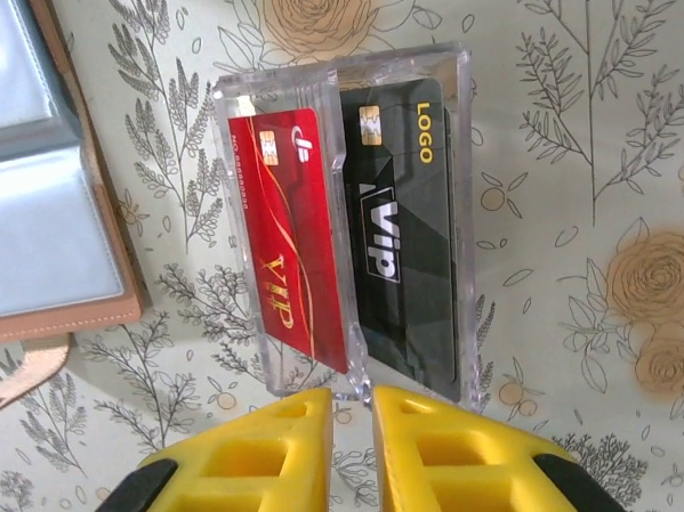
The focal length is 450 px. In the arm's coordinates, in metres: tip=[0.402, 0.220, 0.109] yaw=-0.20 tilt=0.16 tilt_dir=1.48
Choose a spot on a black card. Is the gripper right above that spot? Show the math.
Black card: pixel (396, 226)
Where the gripper would land: (353, 314)
Error right in the picture ≈ 0.013 m
Error up in the picture ≈ 0.027 m
Picture right, in the arm's axes = (cos(yaw), sin(yaw)) = (cos(-0.20), sin(-0.20)) = (0.980, -0.199)
Picture up, in the arm's axes = (-sin(yaw), cos(yaw)) = (0.199, 0.980)
Move = error right * picture right + error up * picture up = 0.013 * (0.980, -0.199) + 0.027 * (0.199, 0.980) = (0.018, 0.024) m
New position = tip + move = (0.402, 0.220) + (0.018, 0.024) = (0.420, 0.244) m
Distance to move = sqrt(0.018^2 + 0.024^2) = 0.030 m
Lined up (within 0.02 m)? 0.030 >= 0.02, so no
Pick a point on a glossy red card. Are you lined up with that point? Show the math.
Glossy red card: pixel (294, 238)
Where the gripper would land: (353, 314)
Error right in the picture ≈ -0.019 m
Error up in the picture ≈ 0.020 m
Picture right, in the arm's axes = (cos(yaw), sin(yaw)) = (cos(-0.20), sin(-0.20)) = (0.980, -0.199)
Picture up, in the arm's axes = (-sin(yaw), cos(yaw)) = (0.199, 0.980)
Move = error right * picture right + error up * picture up = -0.019 * (0.980, -0.199) + 0.020 * (0.199, 0.980) = (-0.015, 0.023) m
New position = tip + move = (0.402, 0.220) + (-0.015, 0.023) = (0.387, 0.243) m
Distance to move = sqrt((-0.015)^2 + 0.023^2) = 0.027 m
Lined up (within 0.02 m)? 0.027 >= 0.02, so no
